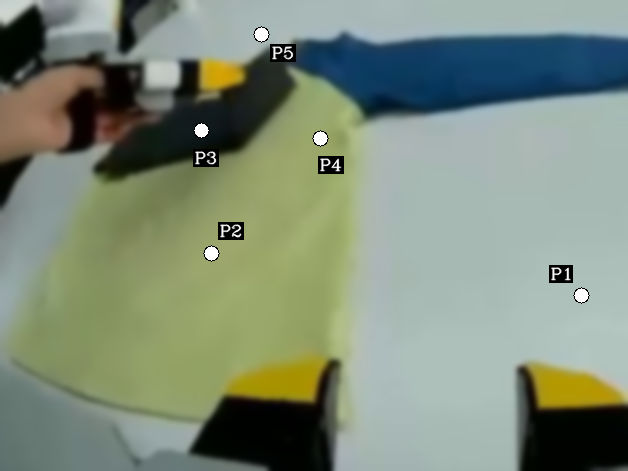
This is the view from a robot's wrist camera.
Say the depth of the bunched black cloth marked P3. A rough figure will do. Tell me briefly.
Close to 16 inches.
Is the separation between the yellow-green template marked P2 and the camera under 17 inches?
Yes
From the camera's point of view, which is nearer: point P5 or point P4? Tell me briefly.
Point P4 is closer.
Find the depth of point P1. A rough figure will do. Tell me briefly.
Point P1 sits about 7 inches away.
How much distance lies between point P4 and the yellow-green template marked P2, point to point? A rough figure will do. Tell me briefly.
Around 5 inches, point to point.
